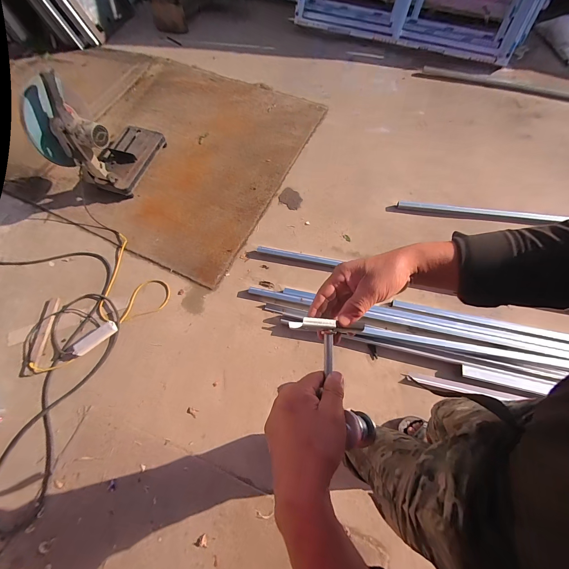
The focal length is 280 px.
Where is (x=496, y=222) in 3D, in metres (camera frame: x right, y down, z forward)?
(1.089, -0.318, 1.436)

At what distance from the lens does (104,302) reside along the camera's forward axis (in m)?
1.314

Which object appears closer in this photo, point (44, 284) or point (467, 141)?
point (44, 284)

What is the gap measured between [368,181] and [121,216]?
54.35 inches

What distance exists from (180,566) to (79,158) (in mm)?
1708

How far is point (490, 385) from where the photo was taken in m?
1.136

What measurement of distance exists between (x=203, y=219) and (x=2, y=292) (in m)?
1.001

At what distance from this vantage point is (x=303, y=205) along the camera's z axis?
155.7 centimetres

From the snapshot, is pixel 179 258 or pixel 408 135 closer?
pixel 179 258

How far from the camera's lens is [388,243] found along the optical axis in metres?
1.440

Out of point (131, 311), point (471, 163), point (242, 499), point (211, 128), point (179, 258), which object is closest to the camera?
point (242, 499)

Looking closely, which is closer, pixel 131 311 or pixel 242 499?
pixel 242 499

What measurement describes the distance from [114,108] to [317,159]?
1361 millimetres

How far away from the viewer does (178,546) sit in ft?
3.145

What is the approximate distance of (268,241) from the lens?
1.436m

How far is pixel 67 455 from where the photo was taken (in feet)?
3.473

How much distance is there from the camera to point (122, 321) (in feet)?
4.129

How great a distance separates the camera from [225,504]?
101.5 cm

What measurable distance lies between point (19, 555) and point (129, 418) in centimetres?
49.0

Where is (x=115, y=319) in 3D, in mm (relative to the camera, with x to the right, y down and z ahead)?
(-776, 161, 1283)

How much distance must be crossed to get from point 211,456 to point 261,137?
68.40 inches

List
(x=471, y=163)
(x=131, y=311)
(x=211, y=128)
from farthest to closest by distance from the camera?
(x=211, y=128) → (x=471, y=163) → (x=131, y=311)

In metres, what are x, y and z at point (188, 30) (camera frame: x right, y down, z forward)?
(-0.736, -1.943, 2.143)
